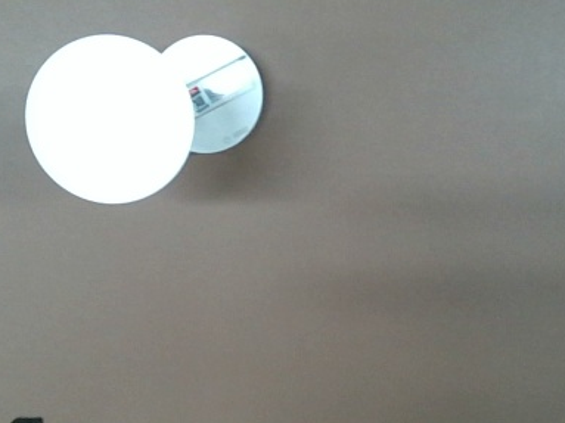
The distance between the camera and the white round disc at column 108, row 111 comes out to 40.3 centimetres.
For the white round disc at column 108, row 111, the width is 11.6 centimetres.
